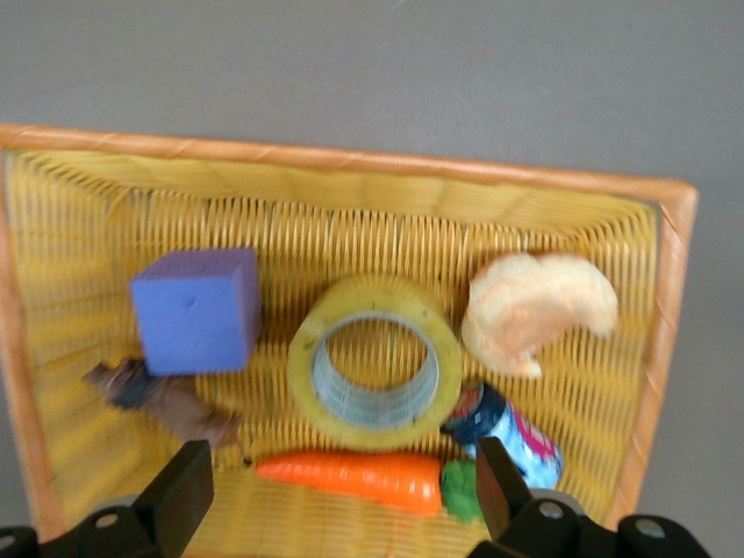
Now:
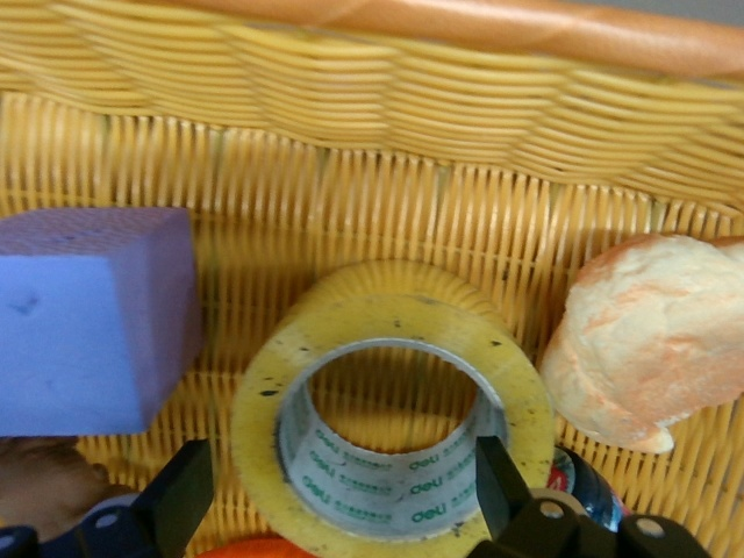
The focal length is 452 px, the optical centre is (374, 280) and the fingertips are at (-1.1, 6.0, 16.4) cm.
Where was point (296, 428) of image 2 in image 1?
[321, 371]
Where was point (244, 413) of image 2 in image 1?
[294, 358]
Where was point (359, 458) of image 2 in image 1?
[360, 390]
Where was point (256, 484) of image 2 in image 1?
[301, 399]
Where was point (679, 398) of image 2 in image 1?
[526, 339]
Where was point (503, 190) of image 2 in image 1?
[434, 228]
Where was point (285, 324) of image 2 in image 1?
[314, 309]
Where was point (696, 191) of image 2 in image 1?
[539, 225]
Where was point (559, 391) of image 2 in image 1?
[469, 340]
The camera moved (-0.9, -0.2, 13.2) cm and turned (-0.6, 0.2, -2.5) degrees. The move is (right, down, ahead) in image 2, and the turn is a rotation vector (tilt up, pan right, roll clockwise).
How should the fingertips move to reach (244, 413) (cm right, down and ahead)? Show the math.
Same point in image 1: (294, 358)
Lens distortion: small
Without the rotation = (294, 358) rotated by (0.6, -0.2, 2.5) degrees = (289, 350)
Shift in y = 350 - 413 = -63 px
Pixels from centre = 350 - 280 = 70 px
Depth = (focal length * move down - pixels from centre * move ahead) / shift = (452 * (-0.2) - 70 * 13.2) / (-63) = (-90.4 - 924) / (-63) = -1014.4 / (-63) = 16.1 cm
Right of the camera = (x - centre x) * depth / focal length = (244 - 374) * 16.1 / 452 = -4.6 cm
Down from the camera = (y - centre y) * depth / focal length = (413 - 280) * 16.1 / 452 = 4.7 cm
From the fingertips = (right, down, depth) - fingertips = (-4.6, 4.7, 16.1) - (-1.1, 6.0, 16.4) = (-3.5, -1.3, -0.3) cm
If I closed now, would that point be between the fingertips? maybe
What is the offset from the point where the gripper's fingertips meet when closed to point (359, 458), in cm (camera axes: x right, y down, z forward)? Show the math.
Same point in image 1: (360, 390)
Lens distortion: small
Without the rotation = (360, 390) rotated by (0.6, -0.2, 2.5) degrees = (354, 384)
Shift in y = 384 - 458 = -74 px
Pixels from centre = 384 - 280 = 104 px
Depth = (focal length * move down - pixels from centre * move ahead) / shift = (452 * (-0.2) - 104 * 13.2) / (-74) = (-90.4 - 1372.8) / (-74) = -1463.2 / (-74) = 19.8 cm
Right of the camera = (x - centre x) * depth / focal length = (359 - 374) * 19.8 / 452 = -0.7 cm
Down from the camera = (y - centre y) * depth / focal length = (458 - 280) * 19.8 / 452 = 7.8 cm
From the fingertips = (right, down, depth) - fingertips = (-0.7, 7.8, 19.8) - (-1.1, 6.0, 16.4) = (0.4, 1.8, 3.4) cm
If I closed now, would that point be between the fingertips? no
